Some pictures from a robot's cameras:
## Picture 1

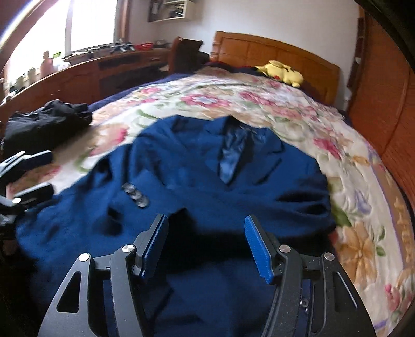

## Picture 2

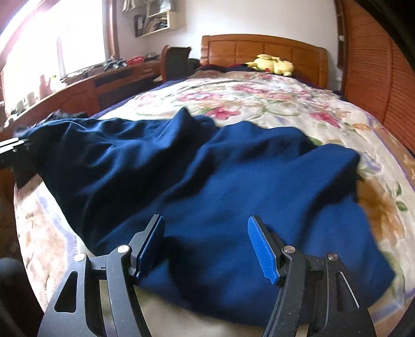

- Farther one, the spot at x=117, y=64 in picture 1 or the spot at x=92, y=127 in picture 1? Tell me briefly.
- The spot at x=117, y=64 in picture 1 is further.
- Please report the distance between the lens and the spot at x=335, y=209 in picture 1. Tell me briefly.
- 22.8 centimetres from the camera.
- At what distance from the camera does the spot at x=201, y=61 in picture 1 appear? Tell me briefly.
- 141.9 centimetres or so.
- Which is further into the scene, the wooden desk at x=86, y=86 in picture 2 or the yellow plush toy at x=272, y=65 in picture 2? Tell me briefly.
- Farther: the yellow plush toy
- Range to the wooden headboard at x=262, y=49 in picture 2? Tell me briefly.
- Approximately 120.9 centimetres.
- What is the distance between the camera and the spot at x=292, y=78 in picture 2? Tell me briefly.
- Roughly 116.4 centimetres.
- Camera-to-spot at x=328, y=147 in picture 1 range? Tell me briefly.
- 42.5 centimetres from the camera.
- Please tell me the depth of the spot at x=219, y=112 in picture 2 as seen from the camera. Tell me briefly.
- 44.7 centimetres from the camera.
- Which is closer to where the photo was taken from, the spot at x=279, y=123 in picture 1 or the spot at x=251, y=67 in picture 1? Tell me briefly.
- That would be the spot at x=279, y=123 in picture 1.
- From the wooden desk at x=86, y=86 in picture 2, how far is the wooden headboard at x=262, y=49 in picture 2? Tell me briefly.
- Somewhere around 170.3 centimetres.
